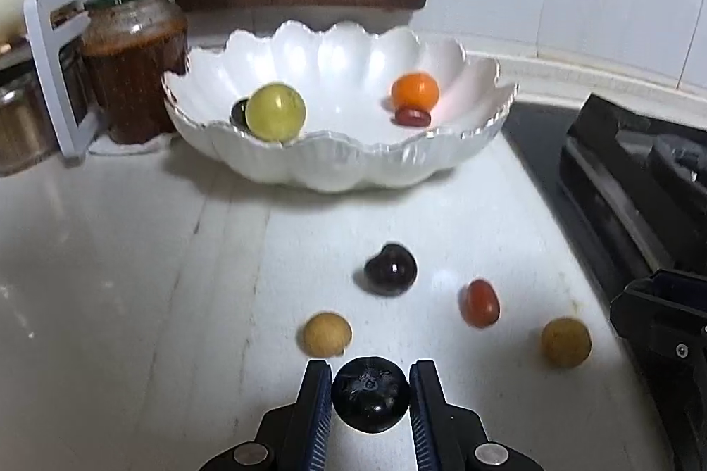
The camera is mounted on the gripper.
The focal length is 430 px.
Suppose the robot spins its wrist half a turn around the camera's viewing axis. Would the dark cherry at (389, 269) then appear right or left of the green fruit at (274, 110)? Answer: Left.
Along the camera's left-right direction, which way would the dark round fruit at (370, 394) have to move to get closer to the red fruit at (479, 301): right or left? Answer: Right.
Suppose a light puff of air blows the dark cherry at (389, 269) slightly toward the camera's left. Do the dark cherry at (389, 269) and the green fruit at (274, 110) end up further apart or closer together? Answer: Closer together.
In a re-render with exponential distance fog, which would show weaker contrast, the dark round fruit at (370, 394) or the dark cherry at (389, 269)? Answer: The dark cherry.
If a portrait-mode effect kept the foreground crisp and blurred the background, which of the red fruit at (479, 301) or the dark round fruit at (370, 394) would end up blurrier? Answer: The red fruit.
